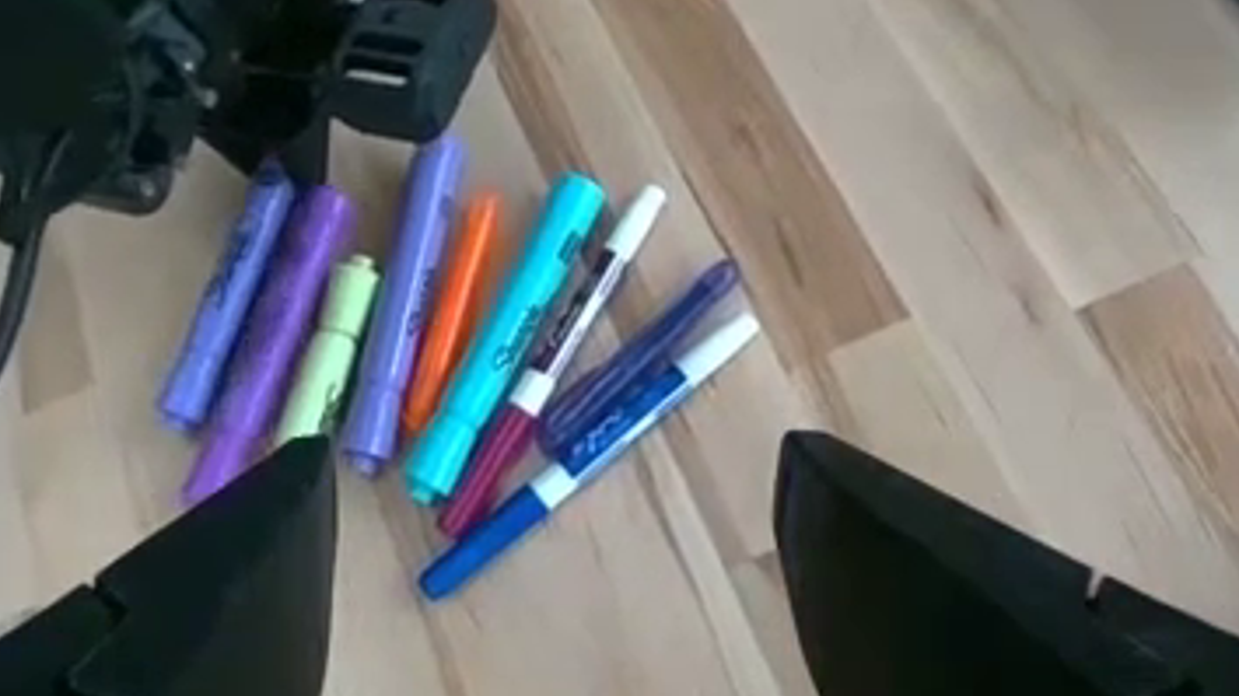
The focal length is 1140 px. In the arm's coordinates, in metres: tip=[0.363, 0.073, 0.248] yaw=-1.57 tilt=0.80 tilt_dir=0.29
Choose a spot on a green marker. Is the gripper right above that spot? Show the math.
Green marker: at (327, 358)
Going straight down, the gripper lands at: (747, 673)
Gap right in the picture ~ -0.130 m
Gap up in the picture ~ 0.103 m
Picture right, in the arm's axes = (cos(yaw), sin(yaw)) = (cos(-1.57), sin(-1.57)) = (0.001, -1.000)
Picture up, in the arm's axes = (-sin(yaw), cos(yaw)) = (1.000, 0.001)
Move = gap right * picture right + gap up * picture up = -0.130 * (0.001, -1.000) + 0.103 * (1.000, 0.001) = (0.103, 0.130) m
Goal = tip + move = (0.363, 0.073) + (0.103, 0.130) = (0.466, 0.203) m
Distance to move = sqrt(0.103**2 + 0.130**2) = 0.166 m
Lined up (within 0.02 m)? 0.166 >= 0.02, so no
